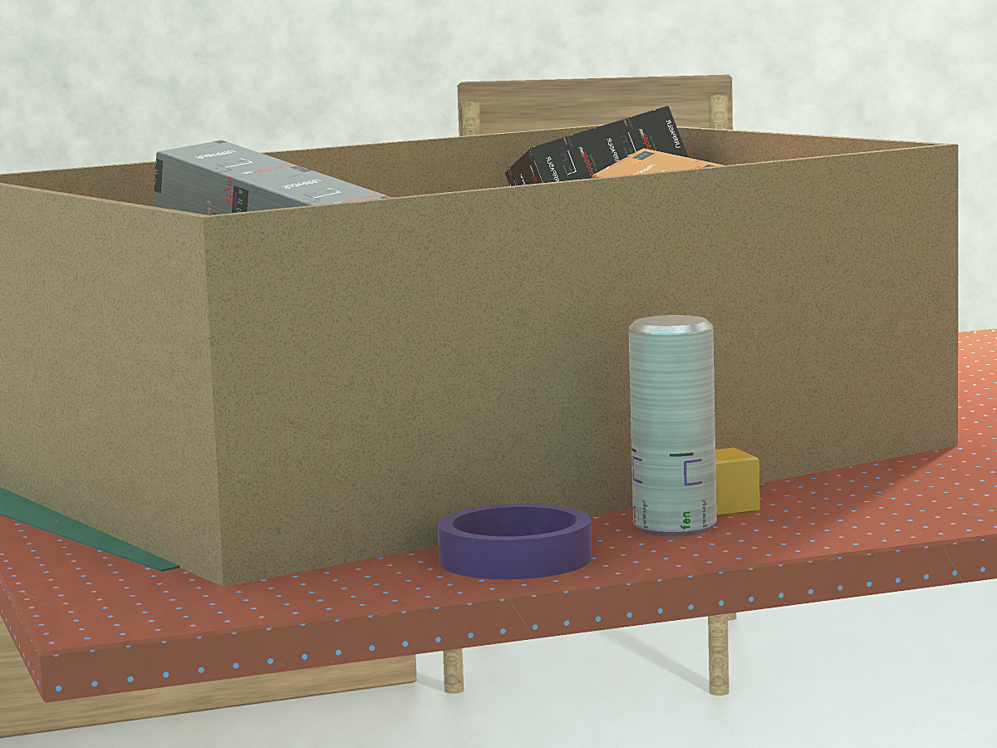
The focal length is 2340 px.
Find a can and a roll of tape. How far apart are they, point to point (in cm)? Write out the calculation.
Can: at (672, 425), depth ≈ 145.8 cm
Roll of tape: at (514, 552), depth ≈ 138.2 cm
Difference across the image ≈ 12.3 cm
Depth difference = 145.8 - 138.2 = 7.6 cm
Total distance = √(difference across the image² + depth difference²) = √(12.3² + 7.6²) = 14.5 cm
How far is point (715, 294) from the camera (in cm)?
157.1
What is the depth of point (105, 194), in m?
1.741
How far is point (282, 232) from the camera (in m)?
1.383
